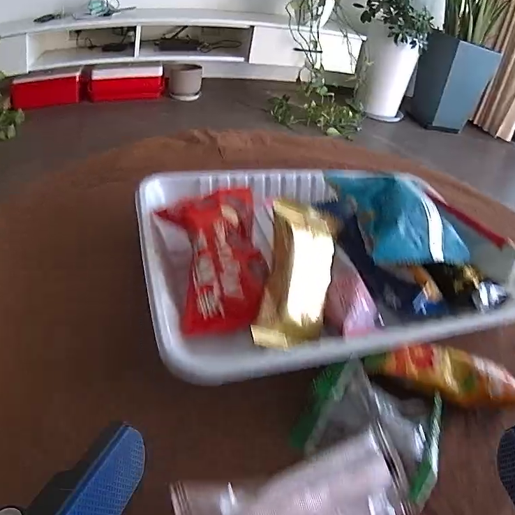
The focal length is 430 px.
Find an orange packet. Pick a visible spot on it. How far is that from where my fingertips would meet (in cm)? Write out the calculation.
Where the fingertips would meet: pixel (318, 417), depth ≈ 13.1 cm
Orange packet: pixel (453, 377), depth ≈ 25.2 cm
Forward = object depth − fingertip depth = 25.2 − 13.1 = 12.1 cm
Right of the fingertips ≈ 8.2 cm
Down from the fingertips ≈ 0.9 cm
Straight-line distance = √(forward² + right² + down²) = √(12.1² + 8.2² + 0.9²) = 14.6 cm
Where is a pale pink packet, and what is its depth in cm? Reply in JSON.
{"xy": [292, 503], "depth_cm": 17.3}
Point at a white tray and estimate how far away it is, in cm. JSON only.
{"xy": [220, 364], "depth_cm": 21.6}
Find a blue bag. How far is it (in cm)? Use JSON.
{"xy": [403, 220], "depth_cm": 28.2}
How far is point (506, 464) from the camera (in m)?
0.098
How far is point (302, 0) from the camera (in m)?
1.512
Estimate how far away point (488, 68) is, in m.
1.889
